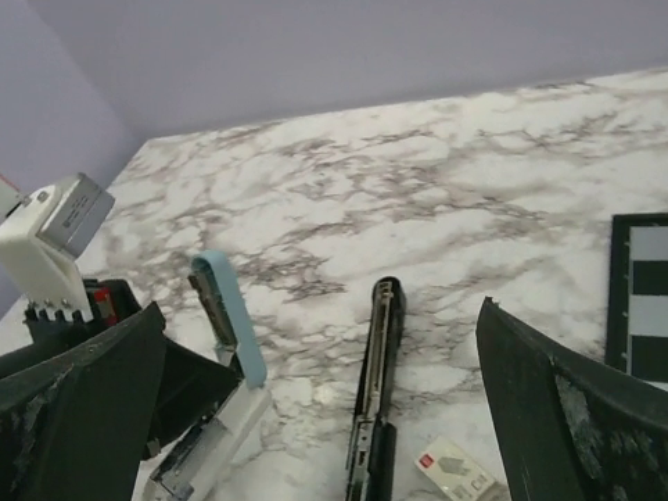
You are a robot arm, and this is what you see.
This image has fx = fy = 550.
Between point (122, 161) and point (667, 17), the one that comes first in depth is point (667, 17).
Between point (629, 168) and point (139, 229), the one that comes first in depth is point (629, 168).
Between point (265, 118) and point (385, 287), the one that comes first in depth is point (385, 287).
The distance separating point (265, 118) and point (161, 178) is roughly 197 millimeters.
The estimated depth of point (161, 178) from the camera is 897 millimeters.
